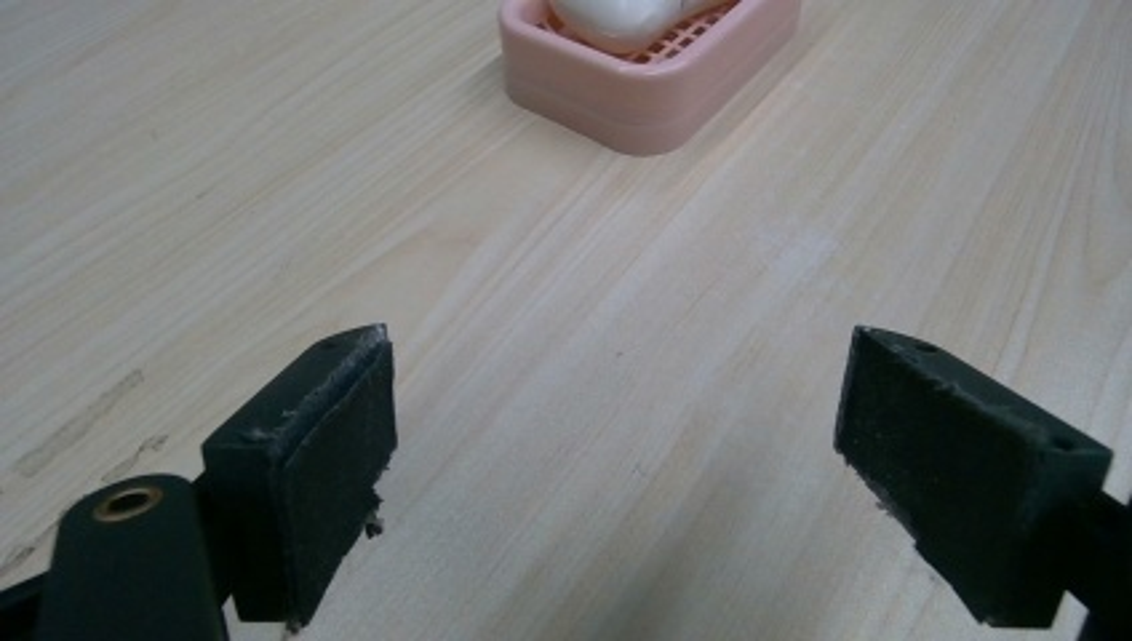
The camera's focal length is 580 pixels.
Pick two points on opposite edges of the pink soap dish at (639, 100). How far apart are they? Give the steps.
Real span ≈ 10.0 cm
Edges: (505, 77), (751, 77)
Span in the image = 751 - 505 = 246 px
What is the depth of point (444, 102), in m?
0.246
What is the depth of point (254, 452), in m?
0.061
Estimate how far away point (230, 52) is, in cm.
28.0
